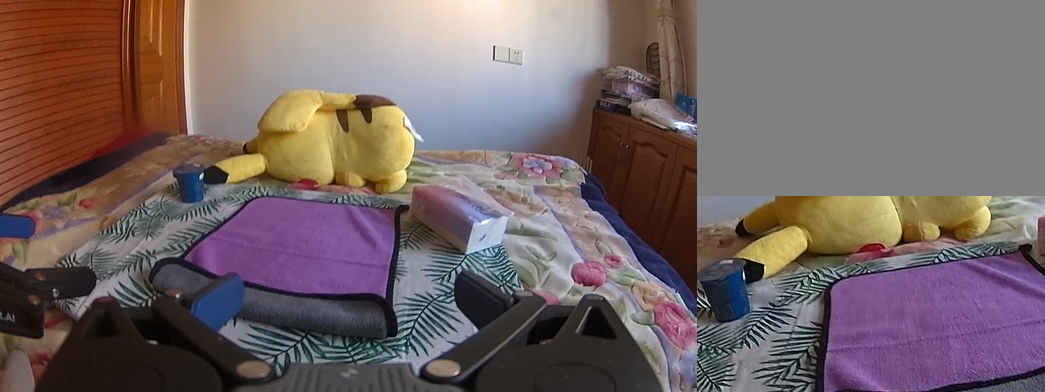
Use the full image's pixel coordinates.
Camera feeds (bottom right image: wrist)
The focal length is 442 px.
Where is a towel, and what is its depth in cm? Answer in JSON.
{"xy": [956, 323], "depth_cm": 46.9}
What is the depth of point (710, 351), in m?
0.49
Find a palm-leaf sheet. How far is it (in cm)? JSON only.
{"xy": [743, 341], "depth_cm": 50.0}
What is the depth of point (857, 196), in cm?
70.2
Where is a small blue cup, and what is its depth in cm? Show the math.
Position in the image: (724, 291)
Edge pixels: (718, 261), (740, 318)
Size in pixels = √((740 - 718)² + (318 - 261)²) = 61 px
Physical size ≈ 7.9 cm
Distance from the camera = focal length · physical size / size in pixels = 442 · 7.9 / 61 = 57.2 cm
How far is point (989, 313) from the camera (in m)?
0.48
